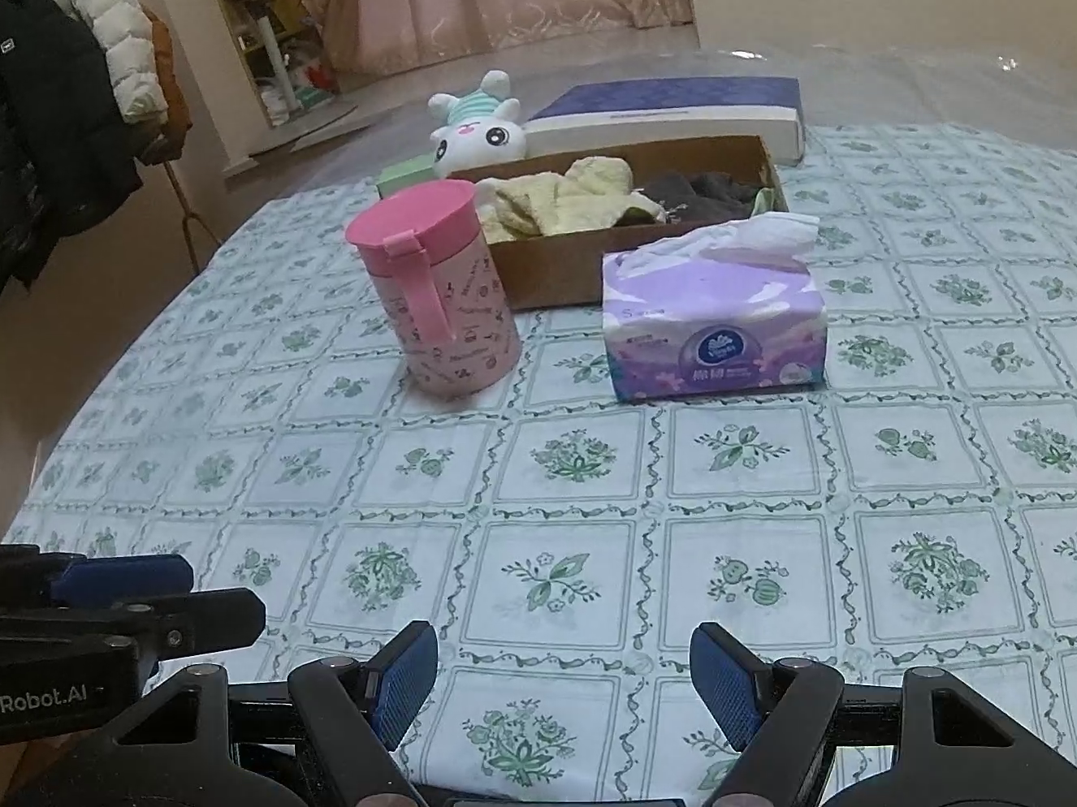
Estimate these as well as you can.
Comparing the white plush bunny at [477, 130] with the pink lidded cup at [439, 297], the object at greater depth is the white plush bunny.
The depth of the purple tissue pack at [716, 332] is 34 centimetres.
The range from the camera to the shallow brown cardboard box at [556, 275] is 46 centimetres.
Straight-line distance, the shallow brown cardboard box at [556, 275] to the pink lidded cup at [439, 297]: 12 centimetres.
